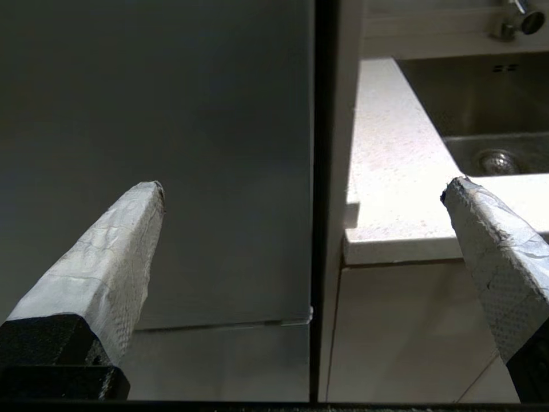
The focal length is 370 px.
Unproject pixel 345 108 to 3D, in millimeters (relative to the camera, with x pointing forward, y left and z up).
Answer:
(305, -58, 80)

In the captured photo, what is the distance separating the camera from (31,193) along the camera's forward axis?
243mm

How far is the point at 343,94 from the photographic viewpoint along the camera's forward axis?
294mm

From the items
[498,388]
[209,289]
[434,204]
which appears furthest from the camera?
[498,388]

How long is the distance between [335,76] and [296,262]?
0.146 m

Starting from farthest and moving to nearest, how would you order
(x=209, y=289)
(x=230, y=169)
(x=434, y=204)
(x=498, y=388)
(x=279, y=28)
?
(x=498, y=388), (x=434, y=204), (x=209, y=289), (x=230, y=169), (x=279, y=28)

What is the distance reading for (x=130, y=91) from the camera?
192 millimetres

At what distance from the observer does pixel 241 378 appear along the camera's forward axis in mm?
462

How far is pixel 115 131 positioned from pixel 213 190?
66mm

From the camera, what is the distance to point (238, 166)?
22.6 cm

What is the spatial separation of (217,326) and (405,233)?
0.725 ft

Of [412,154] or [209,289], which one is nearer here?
[209,289]

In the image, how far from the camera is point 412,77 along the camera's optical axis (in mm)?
756

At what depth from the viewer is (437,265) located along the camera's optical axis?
43.2 centimetres

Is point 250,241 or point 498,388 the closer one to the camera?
point 250,241

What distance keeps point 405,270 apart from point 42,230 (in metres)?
0.371

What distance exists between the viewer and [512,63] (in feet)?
2.446

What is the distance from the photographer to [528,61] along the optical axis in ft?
2.444

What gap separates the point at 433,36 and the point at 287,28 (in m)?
0.743

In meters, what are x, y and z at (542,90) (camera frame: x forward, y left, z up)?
(0.786, -0.569, 0.246)

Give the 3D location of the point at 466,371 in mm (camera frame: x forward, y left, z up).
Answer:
(674, -353, -305)

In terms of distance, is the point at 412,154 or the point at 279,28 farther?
the point at 412,154

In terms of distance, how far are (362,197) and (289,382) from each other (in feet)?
0.854
